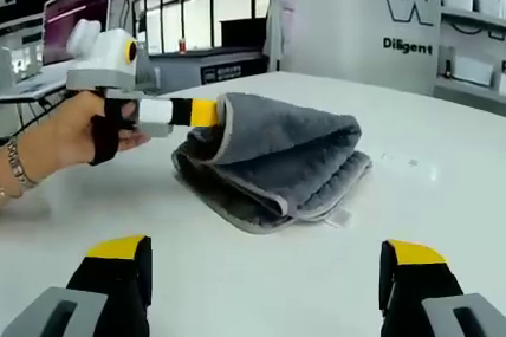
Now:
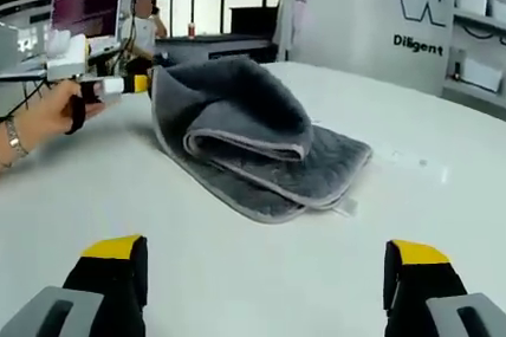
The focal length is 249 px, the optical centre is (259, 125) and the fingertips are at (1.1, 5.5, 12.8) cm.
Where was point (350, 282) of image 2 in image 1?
[344, 289]
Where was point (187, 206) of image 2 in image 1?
[185, 219]
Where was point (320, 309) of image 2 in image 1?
[316, 316]
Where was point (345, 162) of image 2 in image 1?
[339, 173]
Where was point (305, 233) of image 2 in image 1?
[300, 245]
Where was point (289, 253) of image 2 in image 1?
[283, 265]
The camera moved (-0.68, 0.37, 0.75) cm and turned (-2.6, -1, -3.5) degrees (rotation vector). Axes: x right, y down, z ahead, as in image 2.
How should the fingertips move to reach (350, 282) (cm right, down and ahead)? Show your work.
Match in image 1: (344, 289)
Lens distortion: too large to triangulate
Depth by eye ≈ 15.7 cm
Right of the camera ≈ 7.1 cm
Down from the camera ≈ 12.2 cm
Offset = (right, down, depth) - fingertips = (7.1, 12.2, 15.7) - (1.1, 5.5, 12.8) = (6.0, 6.7, 2.9) cm
Would the fingertips close on that exact spot? no
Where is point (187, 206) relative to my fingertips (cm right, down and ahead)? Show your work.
Match in image 1: (185, 219)
Lens distortion: too large to triangulate
Depth by eye ≈ 23.7 cm
Right of the camera ≈ -7.3 cm
Down from the camera ≈ 8.2 cm
Offset = (right, down, depth) - fingertips = (-7.3, 8.2, 23.7) - (1.1, 5.5, 12.8) = (-8.4, 2.7, 10.9) cm
Would the fingertips close on that exact spot? no
